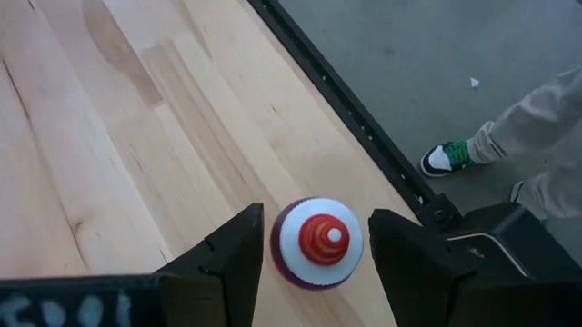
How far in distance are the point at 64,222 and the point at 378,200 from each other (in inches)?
7.89

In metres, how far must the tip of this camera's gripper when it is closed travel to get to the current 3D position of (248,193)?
0.091

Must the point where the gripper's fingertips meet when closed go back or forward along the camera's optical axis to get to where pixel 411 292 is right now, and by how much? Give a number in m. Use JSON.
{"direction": "back", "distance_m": 0.033}

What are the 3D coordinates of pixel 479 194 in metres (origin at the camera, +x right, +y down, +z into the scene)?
(0.696, 0.107, 1.093)

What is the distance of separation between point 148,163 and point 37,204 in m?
0.072

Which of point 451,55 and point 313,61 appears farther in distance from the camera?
point 451,55

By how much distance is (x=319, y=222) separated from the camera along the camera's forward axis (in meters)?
0.089

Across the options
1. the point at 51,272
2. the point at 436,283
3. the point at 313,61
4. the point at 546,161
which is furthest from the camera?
the point at 546,161

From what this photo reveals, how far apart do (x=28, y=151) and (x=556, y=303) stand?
0.869 feet

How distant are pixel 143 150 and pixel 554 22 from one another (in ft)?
6.063

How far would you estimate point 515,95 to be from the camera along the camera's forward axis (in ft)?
4.021

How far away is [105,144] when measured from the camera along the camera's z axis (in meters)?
0.198

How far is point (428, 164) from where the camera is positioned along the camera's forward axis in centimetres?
107.4

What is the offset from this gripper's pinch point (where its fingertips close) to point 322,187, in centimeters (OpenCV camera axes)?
(0.9, -0.5, 8.5)

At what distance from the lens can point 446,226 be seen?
0.182 meters

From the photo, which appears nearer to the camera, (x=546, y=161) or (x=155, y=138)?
(x=155, y=138)

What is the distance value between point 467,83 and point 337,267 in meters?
1.404

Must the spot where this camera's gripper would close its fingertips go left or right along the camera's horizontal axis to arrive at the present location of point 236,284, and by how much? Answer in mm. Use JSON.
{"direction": "left", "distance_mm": 23}

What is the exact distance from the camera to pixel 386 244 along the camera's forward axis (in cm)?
9.0

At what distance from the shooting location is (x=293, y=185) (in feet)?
0.638

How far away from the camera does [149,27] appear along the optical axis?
227 mm

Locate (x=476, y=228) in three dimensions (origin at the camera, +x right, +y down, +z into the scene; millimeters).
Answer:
(92, 31, 147)

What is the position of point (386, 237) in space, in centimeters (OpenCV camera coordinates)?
(2.8, 2.2, 9.0)

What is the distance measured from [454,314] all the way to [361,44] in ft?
4.392

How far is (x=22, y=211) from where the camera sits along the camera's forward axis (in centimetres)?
18.3

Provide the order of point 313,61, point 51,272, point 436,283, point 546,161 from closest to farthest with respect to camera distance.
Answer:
point 436,283 → point 51,272 → point 313,61 → point 546,161

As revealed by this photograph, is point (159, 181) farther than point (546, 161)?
No
